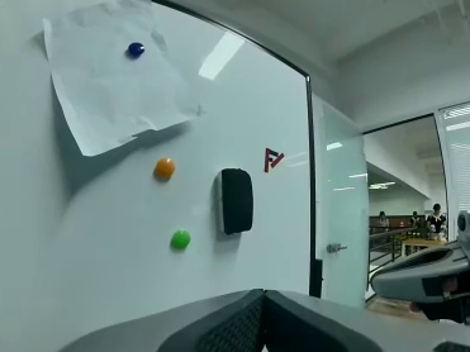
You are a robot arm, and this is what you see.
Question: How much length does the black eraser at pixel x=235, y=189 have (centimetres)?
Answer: 11.5 cm

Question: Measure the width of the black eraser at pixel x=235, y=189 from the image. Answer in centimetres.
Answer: 5.9 cm

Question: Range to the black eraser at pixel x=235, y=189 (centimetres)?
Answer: 33.5 cm

